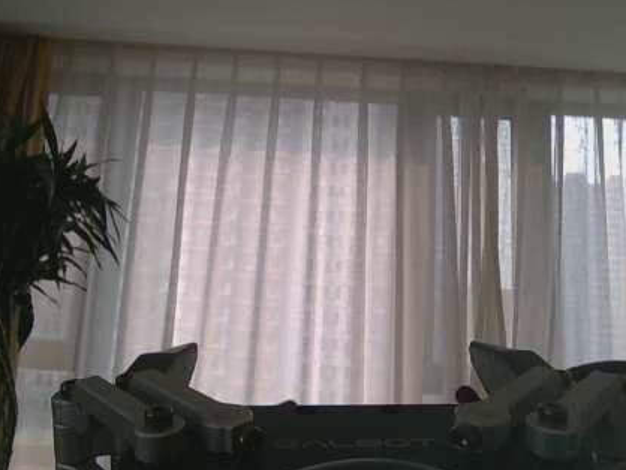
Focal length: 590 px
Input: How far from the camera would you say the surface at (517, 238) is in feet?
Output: 8.4 feet
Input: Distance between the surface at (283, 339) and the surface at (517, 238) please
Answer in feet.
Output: 3.6 feet
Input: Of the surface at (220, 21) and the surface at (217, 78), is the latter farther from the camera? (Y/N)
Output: Y
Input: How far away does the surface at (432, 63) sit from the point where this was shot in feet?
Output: 8.7 feet
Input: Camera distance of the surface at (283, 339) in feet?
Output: 8.0 feet
